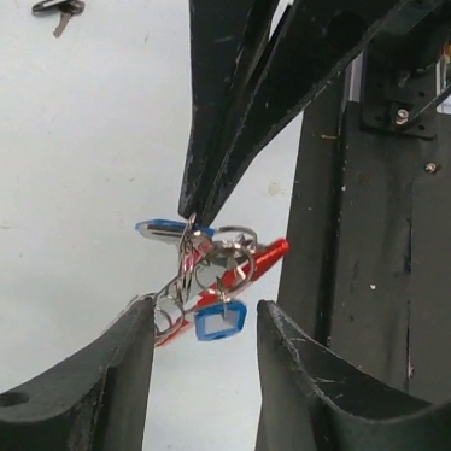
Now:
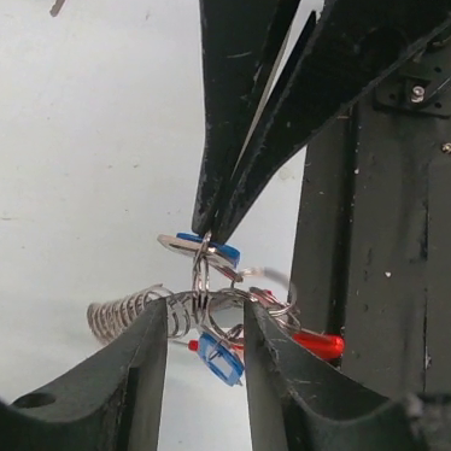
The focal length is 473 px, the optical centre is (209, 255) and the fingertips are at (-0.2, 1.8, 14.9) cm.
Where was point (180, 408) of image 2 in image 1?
[169, 410]
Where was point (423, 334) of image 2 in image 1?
[406, 345]
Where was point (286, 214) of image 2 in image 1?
[275, 227]
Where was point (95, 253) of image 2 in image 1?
[91, 263]
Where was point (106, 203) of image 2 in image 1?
[102, 214]
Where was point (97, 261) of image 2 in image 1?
[92, 270]
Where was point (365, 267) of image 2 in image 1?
[351, 279]
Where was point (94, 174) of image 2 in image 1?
[91, 186]
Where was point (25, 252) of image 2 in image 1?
[23, 260]
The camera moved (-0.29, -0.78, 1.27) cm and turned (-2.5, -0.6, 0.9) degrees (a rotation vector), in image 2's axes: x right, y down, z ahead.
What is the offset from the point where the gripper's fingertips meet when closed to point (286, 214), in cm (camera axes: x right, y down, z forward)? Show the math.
In image 1: (275, 227)
Lens distortion: small
Corrected for the turn = (275, 227) rotated by (2.5, 0.6, -0.9) degrees = (280, 205)
Shift in y = 205 - 214 = -9 px, too small to triangulate
Estimated depth ≈ 37.1 cm
Right of the camera = (x - centre x) * depth / focal length = (286 - 209) * 37.1 / 473 = 6.0 cm
Down from the camera = (y - centre y) * depth / focal length = (214 - 255) * 37.1 / 473 = -3.2 cm
Offset = (right, down, depth) - fingertips = (6.0, -3.2, 37.1) - (-0.2, 1.8, 14.9) = (6.2, -5.0, 22.2) cm
If I closed now, would that point be between the fingertips? no
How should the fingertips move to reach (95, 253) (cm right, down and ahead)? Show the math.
In image 1: (91, 263)
Lens distortion: small
Corrected for the turn = (91, 263) rotated by (2.5, 0.6, -0.9) degrees = (96, 244)
Shift in y = 244 - 253 = -9 px, too small to triangulate
Estimated depth ≈ 35.2 cm
Right of the camera = (x - centre x) * depth / focal length = (95 - 209) * 35.2 / 473 = -8.5 cm
Down from the camera = (y - centre y) * depth / focal length = (253 - 255) * 35.2 / 473 = -0.1 cm
Offset = (right, down, depth) - fingertips = (-8.5, -0.1, 35.2) - (-0.2, 1.8, 14.9) = (-8.3, -1.9, 20.3) cm
If I closed now, would that point be between the fingertips? no
